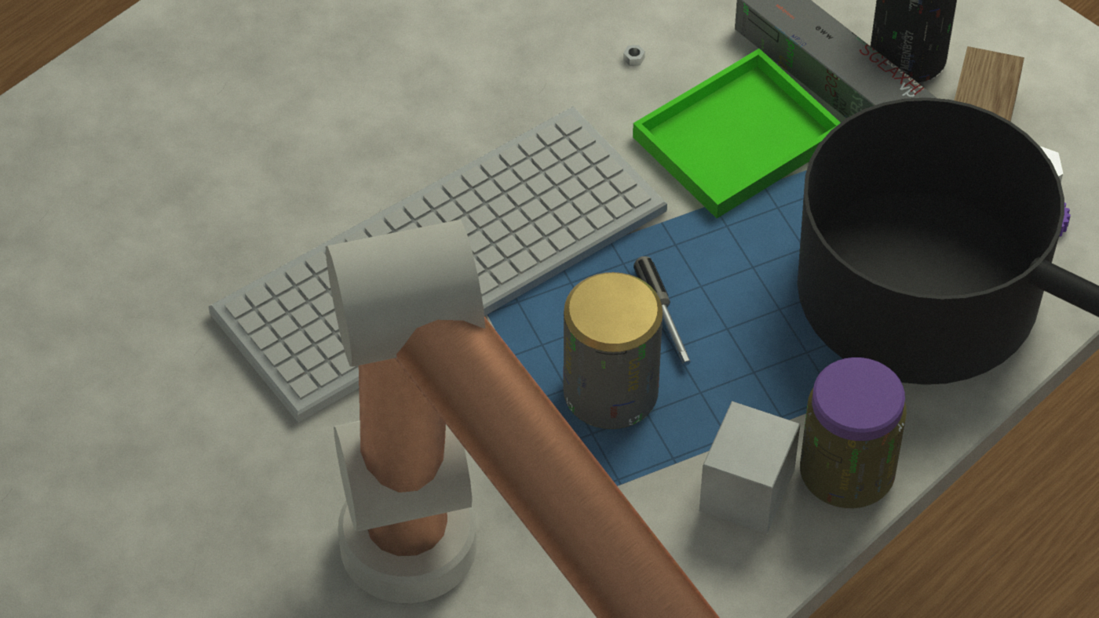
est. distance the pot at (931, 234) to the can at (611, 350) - 0.34 meters.
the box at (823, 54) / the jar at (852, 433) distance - 0.43 meters.
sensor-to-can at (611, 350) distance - 2.07 meters.
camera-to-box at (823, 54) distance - 2.34 meters.
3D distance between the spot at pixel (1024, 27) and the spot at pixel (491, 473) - 0.89 meters.
